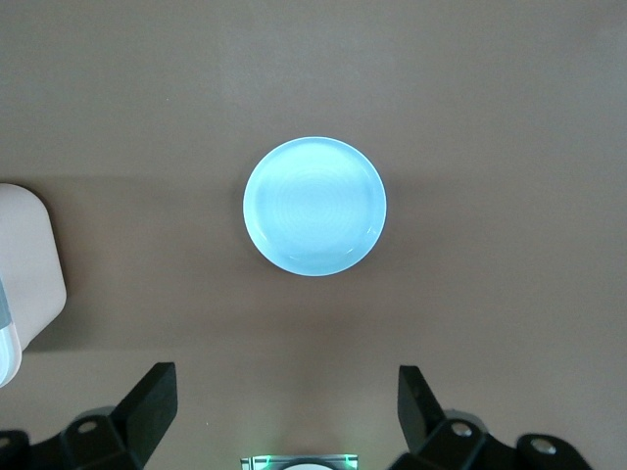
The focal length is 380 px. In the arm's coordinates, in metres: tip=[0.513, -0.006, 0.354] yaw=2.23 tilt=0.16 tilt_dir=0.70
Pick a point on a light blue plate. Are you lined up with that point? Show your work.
Light blue plate: pixel (314, 195)
Spot straight below the gripper: (303, 210)
Offset right in the picture ≈ 0.015 m
Offset up in the picture ≈ 0.020 m
Picture right, in the arm's axes = (cos(yaw), sin(yaw)) = (cos(2.23), sin(2.23)) = (-0.612, 0.790)
Picture up, in the arm's axes = (-sin(yaw), cos(yaw)) = (-0.790, -0.612)
Move = offset right × picture right + offset up × picture up = 0.015 × (-0.612, 0.790) + 0.020 × (-0.790, -0.612) = (-0.025, 0.000) m
New position = tip + move = (0.513, -0.006) + (-0.025, 0.000) = (0.488, -0.006) m
Length of the move = √((-0.025)² + 0.000²) = 0.025 m
Lined up (within 0.02 m)? 0.025 ≥ 0.02, so no
